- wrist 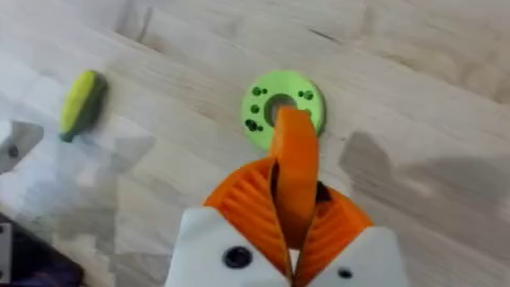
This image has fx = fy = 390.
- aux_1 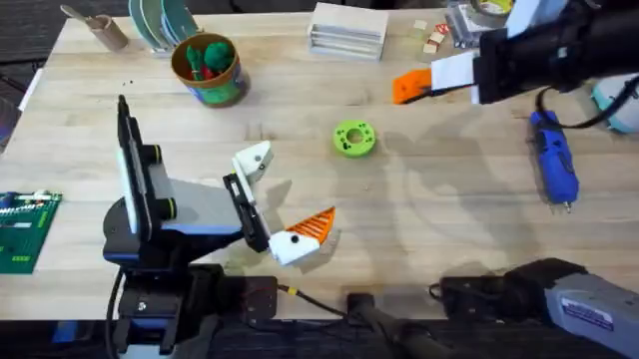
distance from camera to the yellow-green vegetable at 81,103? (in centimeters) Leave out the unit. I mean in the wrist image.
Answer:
46.3
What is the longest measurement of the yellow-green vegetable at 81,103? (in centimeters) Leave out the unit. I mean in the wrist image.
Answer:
9.1
